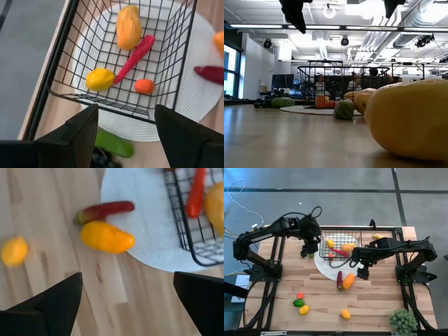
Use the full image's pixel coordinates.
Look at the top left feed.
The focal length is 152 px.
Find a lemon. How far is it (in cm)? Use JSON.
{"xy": [100, 79], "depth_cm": 33.8}
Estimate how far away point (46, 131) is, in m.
0.379
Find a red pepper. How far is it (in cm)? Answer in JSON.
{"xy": [134, 57], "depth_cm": 34.4}
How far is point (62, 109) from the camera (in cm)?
38.2
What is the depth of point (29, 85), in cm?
135.5
